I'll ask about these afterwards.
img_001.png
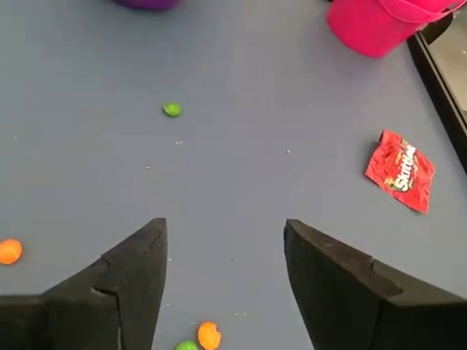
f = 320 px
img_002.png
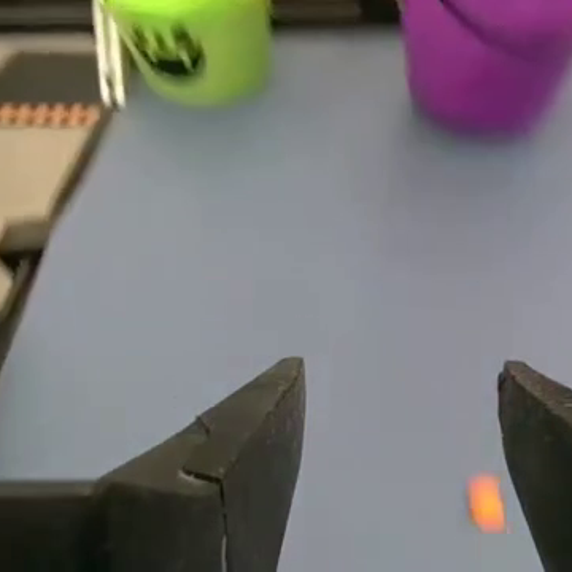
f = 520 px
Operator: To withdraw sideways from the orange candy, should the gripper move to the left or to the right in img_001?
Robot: right
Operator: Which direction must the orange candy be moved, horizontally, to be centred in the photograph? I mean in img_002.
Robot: left
